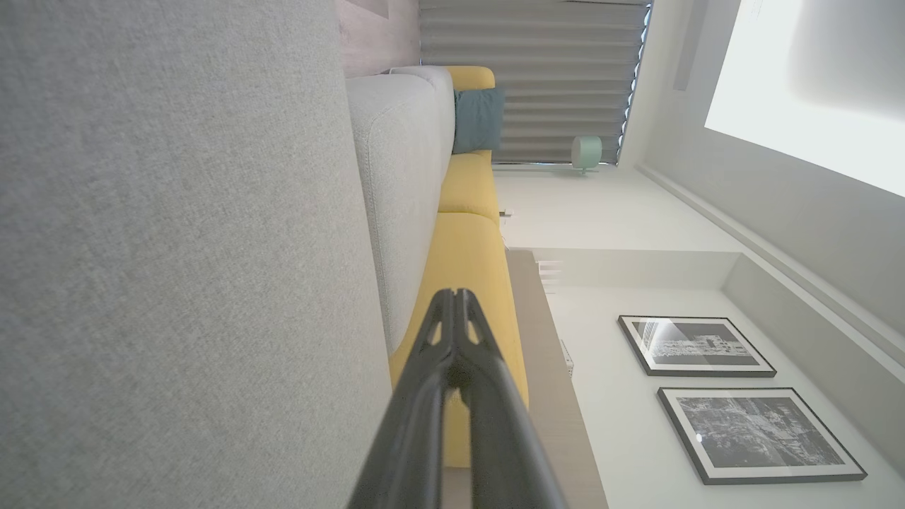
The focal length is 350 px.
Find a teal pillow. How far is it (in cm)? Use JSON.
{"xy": [479, 103], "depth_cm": 261.8}
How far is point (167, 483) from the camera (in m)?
0.146
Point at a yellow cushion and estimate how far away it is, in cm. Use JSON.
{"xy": [466, 256], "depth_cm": 137.0}
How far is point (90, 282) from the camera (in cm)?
11.4
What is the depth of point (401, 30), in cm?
237.0
